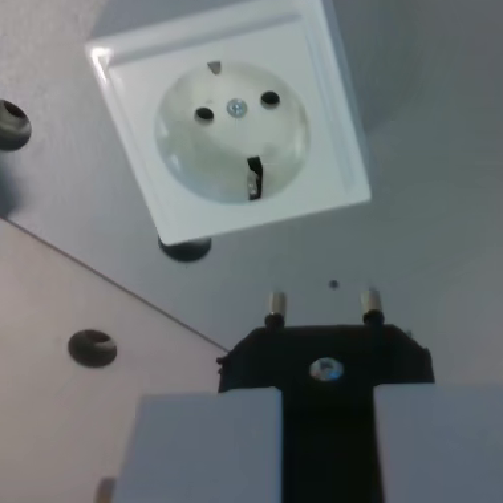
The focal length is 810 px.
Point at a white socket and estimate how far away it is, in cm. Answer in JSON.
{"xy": [218, 64], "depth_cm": 20.4}
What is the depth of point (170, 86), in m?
0.202
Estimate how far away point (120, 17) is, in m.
0.214
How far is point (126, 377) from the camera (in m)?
0.307
